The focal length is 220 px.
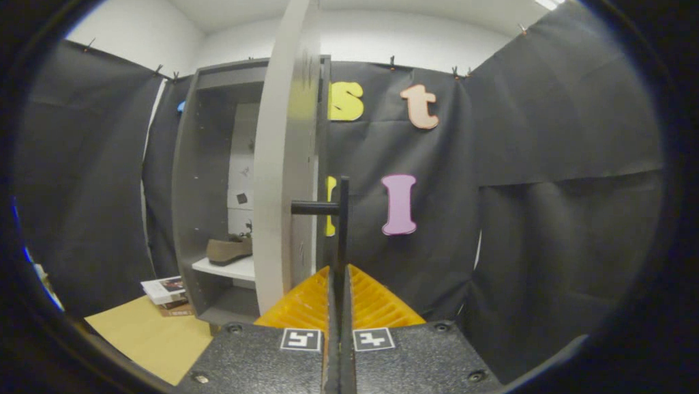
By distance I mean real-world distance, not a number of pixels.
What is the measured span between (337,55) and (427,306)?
168.2 centimetres

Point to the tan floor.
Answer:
(149, 336)

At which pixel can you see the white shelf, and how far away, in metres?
(227, 268), 0.512 metres

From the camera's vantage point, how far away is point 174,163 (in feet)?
1.389

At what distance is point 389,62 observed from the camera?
1.039 meters

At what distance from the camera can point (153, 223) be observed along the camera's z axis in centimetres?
82.4

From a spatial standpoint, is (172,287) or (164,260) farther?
(164,260)

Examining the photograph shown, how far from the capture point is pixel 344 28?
1089 millimetres

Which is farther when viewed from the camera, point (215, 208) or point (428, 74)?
point (428, 74)

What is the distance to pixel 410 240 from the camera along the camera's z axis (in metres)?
0.991

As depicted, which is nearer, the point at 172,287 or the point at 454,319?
the point at 172,287

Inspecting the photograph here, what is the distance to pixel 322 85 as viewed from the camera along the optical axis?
45.6cm

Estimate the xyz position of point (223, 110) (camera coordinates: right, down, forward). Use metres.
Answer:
(-0.418, -0.329, 0.606)

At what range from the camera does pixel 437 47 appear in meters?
1.046

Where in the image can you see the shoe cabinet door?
[286,158]

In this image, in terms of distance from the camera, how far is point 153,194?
827mm

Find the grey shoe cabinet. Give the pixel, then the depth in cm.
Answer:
[200,193], 54.7 cm

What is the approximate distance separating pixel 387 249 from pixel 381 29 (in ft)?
5.098

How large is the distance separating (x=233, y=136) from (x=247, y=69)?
319mm

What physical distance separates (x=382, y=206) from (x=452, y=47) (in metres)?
1.303

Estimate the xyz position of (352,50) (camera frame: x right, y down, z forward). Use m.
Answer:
(0.036, -0.995, 1.065)
